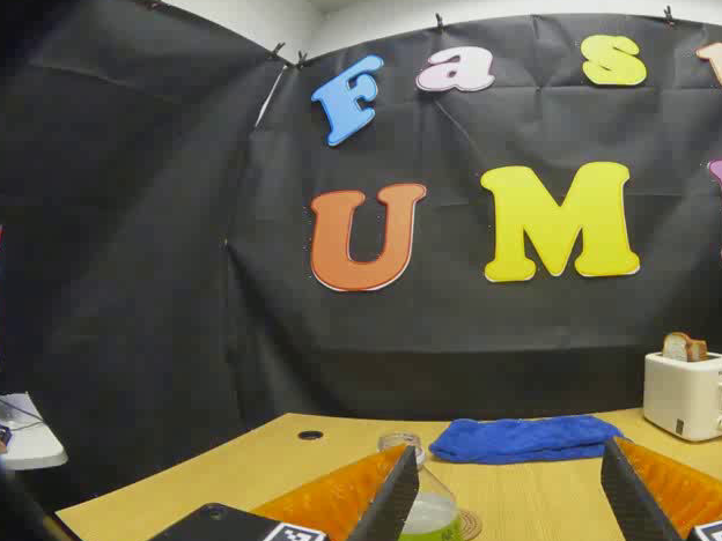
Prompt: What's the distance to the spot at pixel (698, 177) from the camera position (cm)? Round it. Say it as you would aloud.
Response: Fifty-seven centimetres.

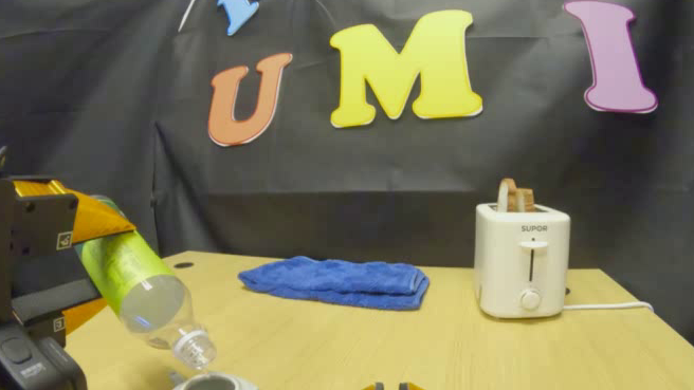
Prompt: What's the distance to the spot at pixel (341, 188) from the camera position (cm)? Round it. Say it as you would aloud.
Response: Seventy-seven centimetres.

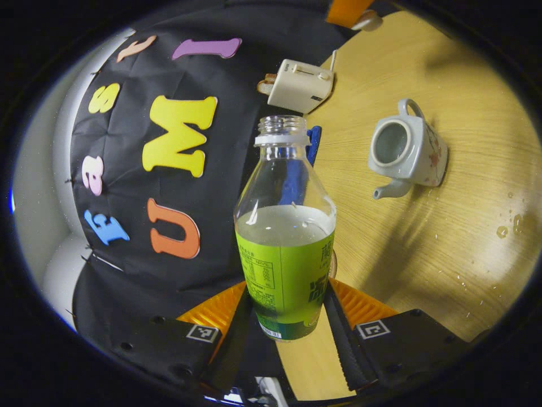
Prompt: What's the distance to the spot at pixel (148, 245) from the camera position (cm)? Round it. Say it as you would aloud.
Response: Seventy centimetres.

